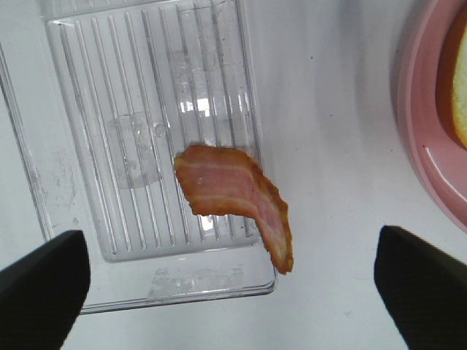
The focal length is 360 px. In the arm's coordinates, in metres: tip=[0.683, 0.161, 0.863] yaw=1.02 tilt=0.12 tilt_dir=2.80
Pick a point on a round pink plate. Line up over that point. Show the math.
Round pink plate: at (438, 158)
Going straight down, the gripper lands at: (233, 161)
Offset right in the image ≈ 0.132 m
Offset up in the image ≈ 0.007 m
Image right, in the arm's axes = (cos(yaw), sin(yaw)) = (cos(1.02), sin(1.02)) = (0.523, 0.852)
Image up, in the arm's axes = (-sin(yaw), cos(yaw)) = (-0.852, 0.523)
Move = offset right × image right + offset up × image up = 0.132 × (0.523, 0.852) + 0.007 × (-0.852, 0.523) = (0.063, 0.116) m
Goal = tip + move = (0.683, 0.161) + (0.063, 0.116) = (0.746, 0.277) m
Distance to move = √(0.063² + 0.116²) = 0.132 m
Lined up before moving (within 0.02 m)? 0.132 ≥ 0.02, so no
